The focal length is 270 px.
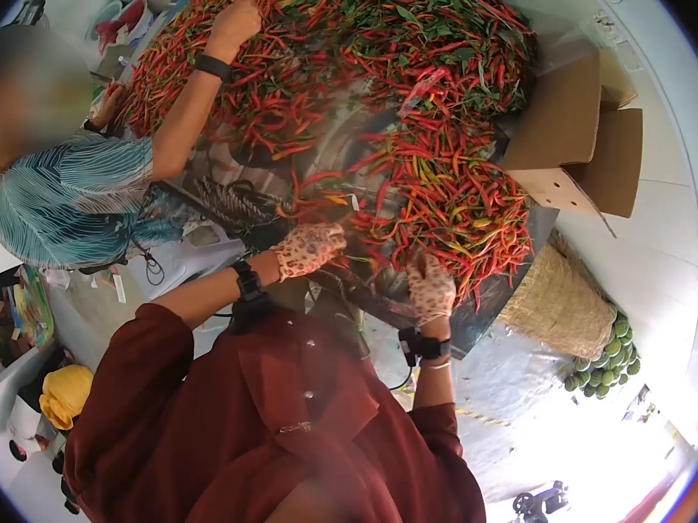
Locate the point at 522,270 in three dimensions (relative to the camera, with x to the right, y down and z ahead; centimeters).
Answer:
(40.4, 2.4, 52.8)

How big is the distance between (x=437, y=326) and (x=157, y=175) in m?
0.511

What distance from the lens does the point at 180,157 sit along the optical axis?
0.323 metres

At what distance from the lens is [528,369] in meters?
1.511

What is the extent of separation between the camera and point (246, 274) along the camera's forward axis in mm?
388

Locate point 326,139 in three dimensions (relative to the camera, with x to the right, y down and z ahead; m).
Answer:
(-0.041, -0.229, 0.467)

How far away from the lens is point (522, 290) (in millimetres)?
1167

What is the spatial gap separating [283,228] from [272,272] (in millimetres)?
122

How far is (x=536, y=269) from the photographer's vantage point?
1138 mm

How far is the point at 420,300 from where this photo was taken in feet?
1.424

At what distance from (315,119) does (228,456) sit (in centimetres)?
51.0

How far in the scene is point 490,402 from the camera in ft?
5.222

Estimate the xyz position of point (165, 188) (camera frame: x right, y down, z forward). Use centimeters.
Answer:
(-43.1, -17.0, 50.6)

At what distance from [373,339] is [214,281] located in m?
1.115

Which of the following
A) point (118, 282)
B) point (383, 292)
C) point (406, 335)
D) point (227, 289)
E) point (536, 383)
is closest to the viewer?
point (227, 289)

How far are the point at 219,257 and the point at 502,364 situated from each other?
1.725 meters

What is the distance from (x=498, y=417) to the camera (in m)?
1.639

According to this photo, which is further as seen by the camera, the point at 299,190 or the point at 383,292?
the point at 383,292

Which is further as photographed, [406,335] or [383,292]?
[383,292]

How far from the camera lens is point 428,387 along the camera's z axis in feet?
1.318

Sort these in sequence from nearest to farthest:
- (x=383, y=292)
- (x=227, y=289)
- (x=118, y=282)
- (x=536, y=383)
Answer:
1. (x=227, y=289)
2. (x=383, y=292)
3. (x=118, y=282)
4. (x=536, y=383)

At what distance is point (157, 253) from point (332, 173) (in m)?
0.719
